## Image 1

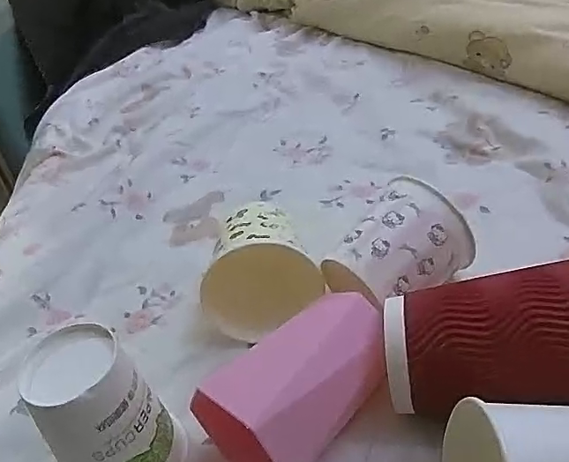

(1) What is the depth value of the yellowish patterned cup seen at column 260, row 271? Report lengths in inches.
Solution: 11.9
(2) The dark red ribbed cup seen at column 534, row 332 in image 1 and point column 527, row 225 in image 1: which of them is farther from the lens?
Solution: point column 527, row 225 in image 1
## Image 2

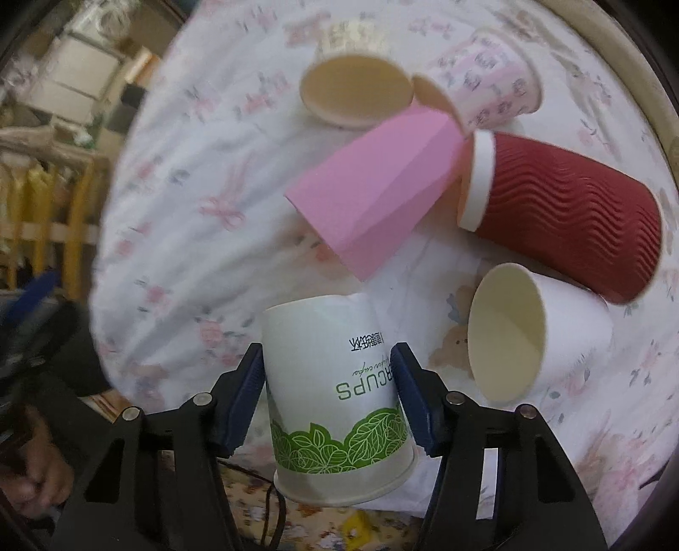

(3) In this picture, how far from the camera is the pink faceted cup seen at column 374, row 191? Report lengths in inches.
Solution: 4.4
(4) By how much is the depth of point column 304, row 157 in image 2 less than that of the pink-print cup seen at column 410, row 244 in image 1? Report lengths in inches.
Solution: 4.7
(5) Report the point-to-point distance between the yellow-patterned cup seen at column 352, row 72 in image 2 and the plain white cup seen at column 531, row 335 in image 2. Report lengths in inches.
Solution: 6.4
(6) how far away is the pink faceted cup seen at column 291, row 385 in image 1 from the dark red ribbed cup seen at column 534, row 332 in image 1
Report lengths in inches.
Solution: 4.3
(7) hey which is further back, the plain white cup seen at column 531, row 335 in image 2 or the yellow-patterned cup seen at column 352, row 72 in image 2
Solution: yellow-patterned cup
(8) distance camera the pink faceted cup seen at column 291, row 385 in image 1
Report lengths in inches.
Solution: 9.0
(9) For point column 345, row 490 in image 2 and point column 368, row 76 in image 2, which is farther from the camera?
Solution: point column 368, row 76 in image 2
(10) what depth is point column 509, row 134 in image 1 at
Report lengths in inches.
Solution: 17.6
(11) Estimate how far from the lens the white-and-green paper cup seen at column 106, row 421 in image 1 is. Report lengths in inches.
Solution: 8.6
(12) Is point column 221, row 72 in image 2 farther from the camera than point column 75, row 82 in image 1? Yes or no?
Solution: No
